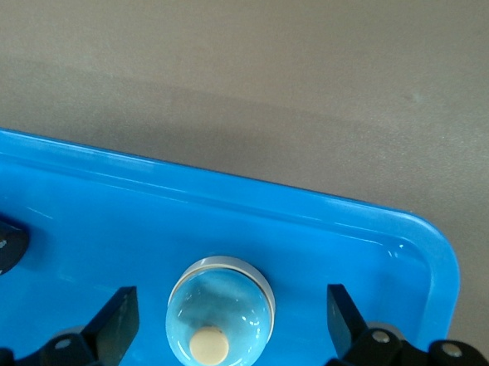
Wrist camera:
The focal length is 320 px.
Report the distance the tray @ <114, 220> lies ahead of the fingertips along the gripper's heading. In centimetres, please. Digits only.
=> 4.2
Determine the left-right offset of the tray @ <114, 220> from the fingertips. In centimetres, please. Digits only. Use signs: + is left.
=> 7.7
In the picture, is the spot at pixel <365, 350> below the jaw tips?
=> yes
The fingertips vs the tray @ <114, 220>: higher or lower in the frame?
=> lower
